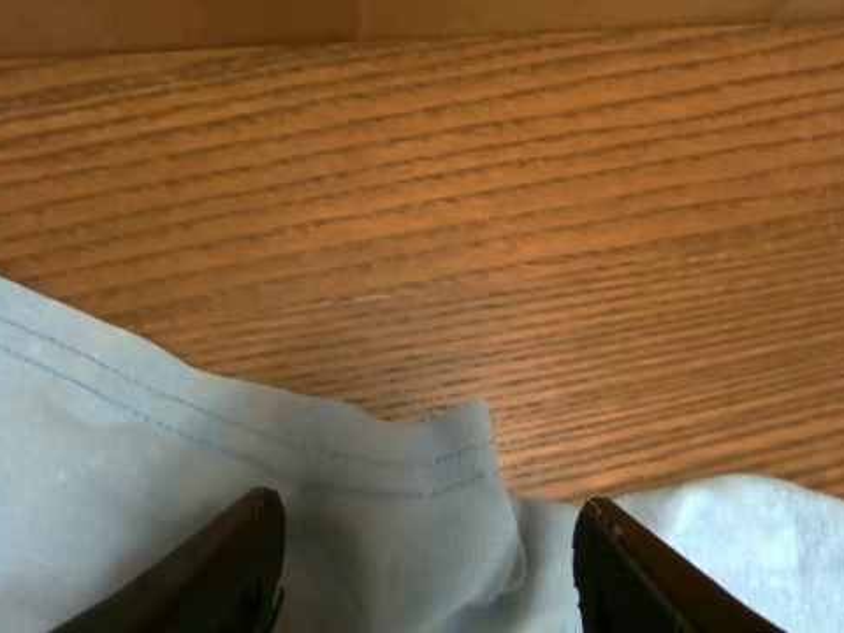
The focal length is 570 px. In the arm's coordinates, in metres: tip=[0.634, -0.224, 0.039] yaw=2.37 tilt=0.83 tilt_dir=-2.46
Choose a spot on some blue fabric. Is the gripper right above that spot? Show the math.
Blue fabric: at (64, 447)
Going straight down, the gripper lands at: (411, 523)
Error right in the picture ≈ -0.077 m
Error up in the picture ≈ 0.014 m
Picture right, in the arm's axes = (cos(yaw), sin(yaw)) = (cos(2.37), sin(2.37)) = (-0.717, 0.697)
Picture up, in the arm's axes = (-sin(yaw), cos(yaw)) = (-0.697, -0.717)
Move = error right · picture right + error up · picture up = -0.077 · (-0.717, 0.697) + 0.014 · (-0.697, -0.717) = (0.045, -0.064) m
New position = tip + move = (0.634, -0.224) + (0.045, -0.064) = (0.679, -0.288) m
Length of the move = √(0.045² + (-0.064)²) = 0.078 m
Lined up (within 0.02 m)? 0.078 ≥ 0.02, so no
